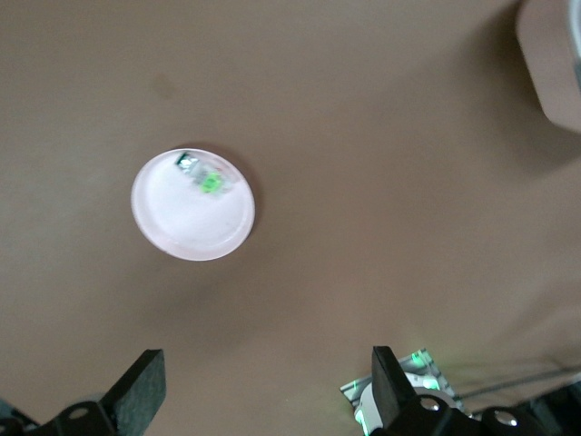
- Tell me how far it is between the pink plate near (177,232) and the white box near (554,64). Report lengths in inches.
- 22.1 in
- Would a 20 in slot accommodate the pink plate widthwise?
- yes
